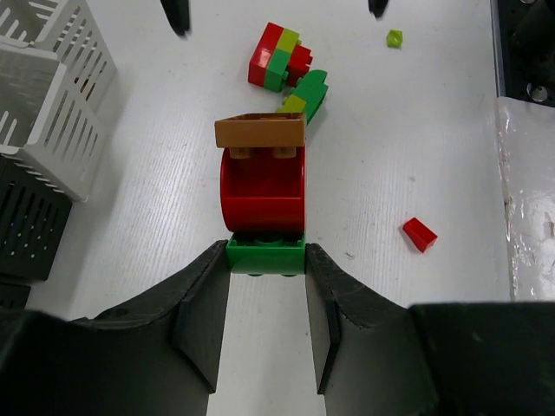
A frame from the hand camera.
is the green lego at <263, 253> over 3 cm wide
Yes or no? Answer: No
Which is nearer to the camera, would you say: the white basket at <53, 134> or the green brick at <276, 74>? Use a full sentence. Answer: Looking at the white basket at <53, 134> and the green brick at <276, 74>, the camera sits closer to the white basket.
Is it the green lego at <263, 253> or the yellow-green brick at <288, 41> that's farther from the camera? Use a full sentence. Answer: Of the green lego at <263, 253> and the yellow-green brick at <288, 41>, the more distant from the viewpoint is the yellow-green brick.
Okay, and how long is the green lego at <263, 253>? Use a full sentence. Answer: The actual length of the green lego at <263, 253> is close to 3.0 cm.
